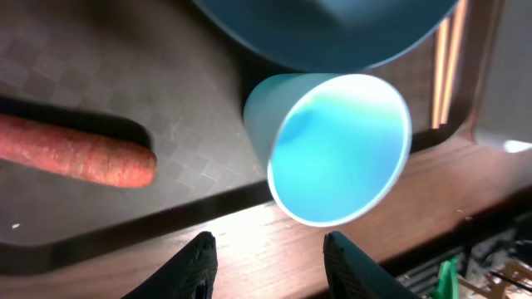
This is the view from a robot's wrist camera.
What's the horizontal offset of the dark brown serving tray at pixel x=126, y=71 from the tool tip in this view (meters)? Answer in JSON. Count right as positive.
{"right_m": -0.082}
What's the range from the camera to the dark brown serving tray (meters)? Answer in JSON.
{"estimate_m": 0.157}
